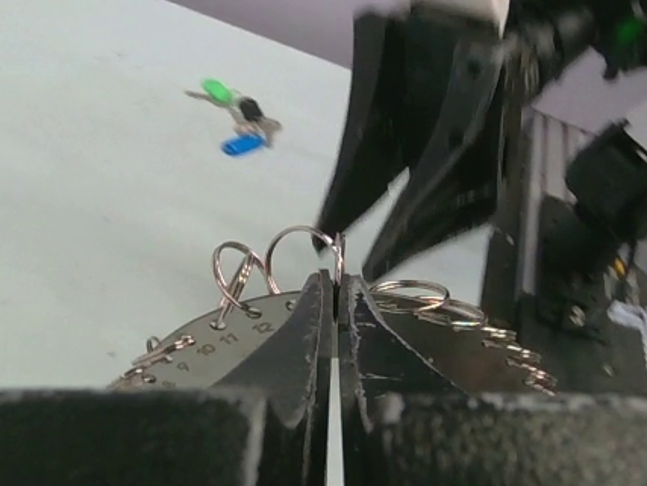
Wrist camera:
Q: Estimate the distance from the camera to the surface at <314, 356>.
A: ~93 millimetres
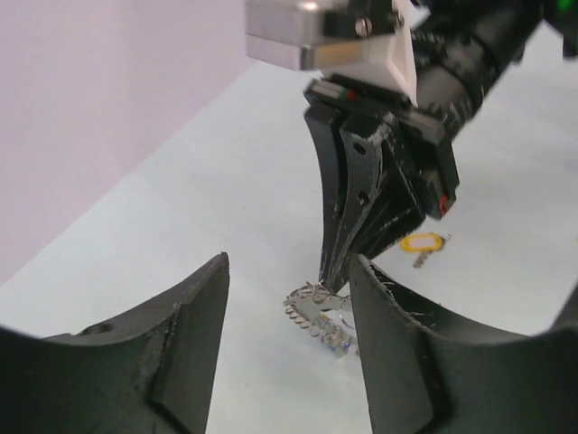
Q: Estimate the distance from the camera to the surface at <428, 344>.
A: ~65 millimetres
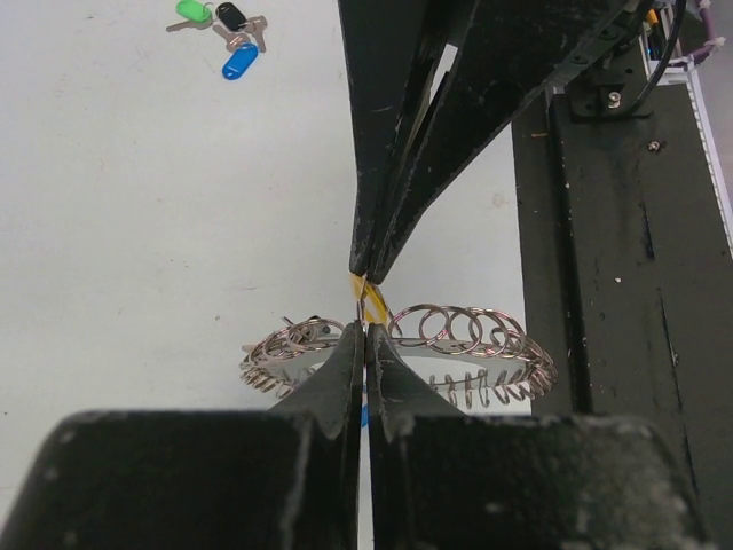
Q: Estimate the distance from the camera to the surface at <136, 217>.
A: ~411 millimetres
